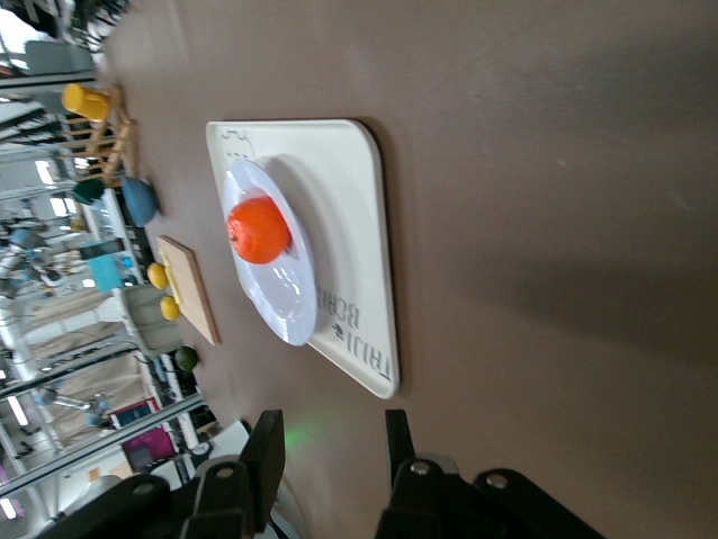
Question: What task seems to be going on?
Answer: A robot gripper seems to be handling kitchen items and food on a tabletop.

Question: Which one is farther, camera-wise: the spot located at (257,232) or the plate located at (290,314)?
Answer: plate

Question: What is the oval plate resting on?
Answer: A white tray with lettering on it

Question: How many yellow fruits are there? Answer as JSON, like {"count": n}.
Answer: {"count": 2}

